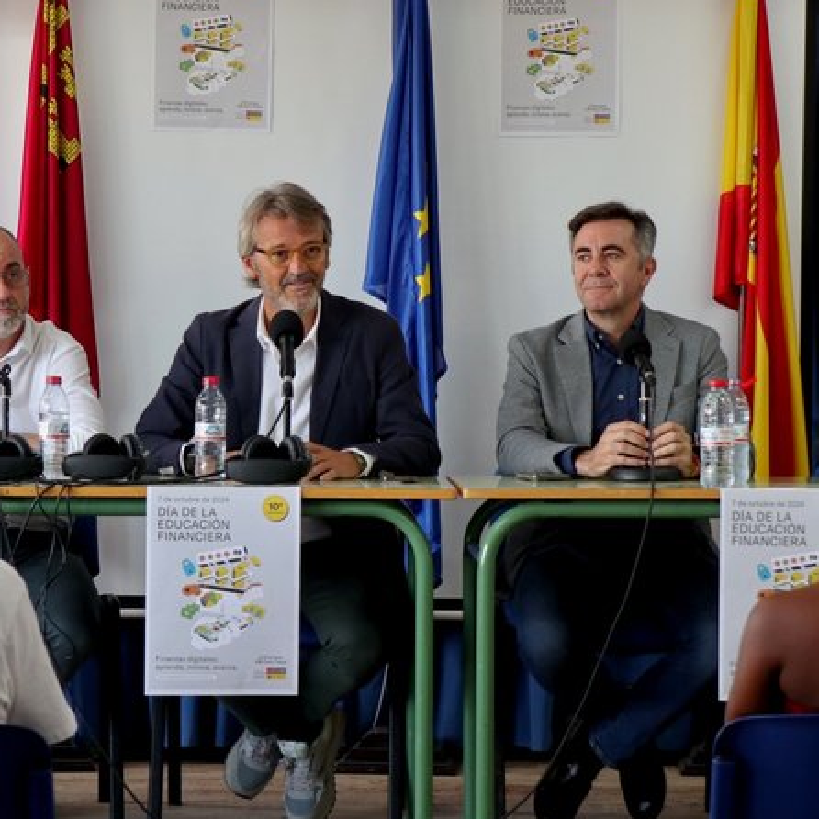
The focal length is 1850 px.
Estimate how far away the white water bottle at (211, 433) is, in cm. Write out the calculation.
Edge pixels: (210, 374), (209, 477)
True span across the view ≈ 22.1 cm
Apparent span = √((210 − 209)² + (477 − 374)²) = 103 px
Distance from the camera = focal length × true span ÷ apparent span = 1850 × 22.1 ÷ 103 = 396.9 cm
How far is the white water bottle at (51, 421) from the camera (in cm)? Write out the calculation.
Edge pixels: (51, 374), (55, 481)
True span across the view ≈ 22.0 cm
Apparent span = √((55 − 51)² + (481 − 374)²) = 107 px
Distance from the camera = focal length × true span ÷ apparent span = 1850 × 22.0 ÷ 107 = 380.4 cm
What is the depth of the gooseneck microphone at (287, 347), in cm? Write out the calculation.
Edge pixels: (286, 309), (286, 440)
True span across the view ≈ 26.8 cm
Apparent span = 440 − 309 = 131 px
Distance from the camera = focal length × true span ÷ apparent span = 1850 × 26.8 ÷ 131 = 378.5 cm
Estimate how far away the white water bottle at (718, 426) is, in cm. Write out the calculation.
Edge pixels: (715, 377), (715, 488)
True span across the view ≈ 22.0 cm
Apparent span = 488 − 377 = 111 px
Distance from the camera = focal length × true span ÷ apparent span = 1850 × 22.0 ÷ 111 = 366.7 cm
